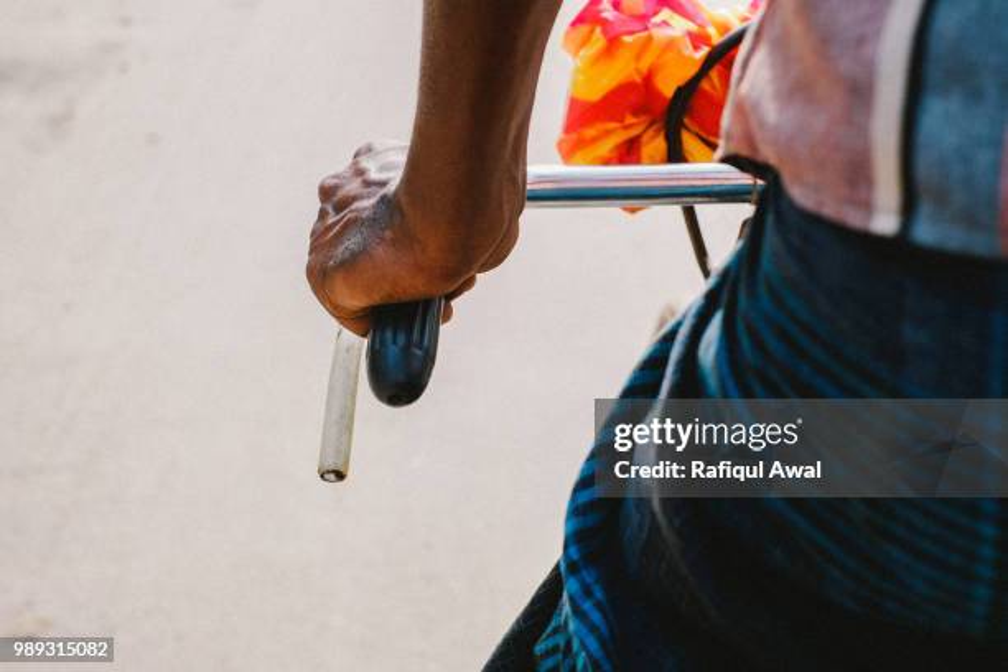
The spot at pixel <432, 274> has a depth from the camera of 86.3 centimetres.
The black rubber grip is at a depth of 87.7 centimetres.
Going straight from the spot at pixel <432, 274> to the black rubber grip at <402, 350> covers 4.2 centimetres.
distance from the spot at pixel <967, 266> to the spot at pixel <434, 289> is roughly 32.0 centimetres
